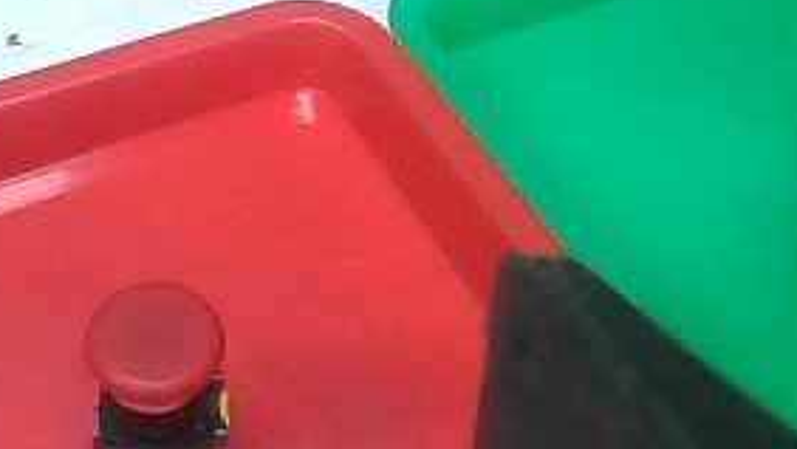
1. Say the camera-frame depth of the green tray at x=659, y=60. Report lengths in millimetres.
574
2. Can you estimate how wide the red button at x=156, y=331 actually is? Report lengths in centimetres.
3.7
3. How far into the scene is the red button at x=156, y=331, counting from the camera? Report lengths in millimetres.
378
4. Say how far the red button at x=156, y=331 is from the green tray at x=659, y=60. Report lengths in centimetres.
28.7
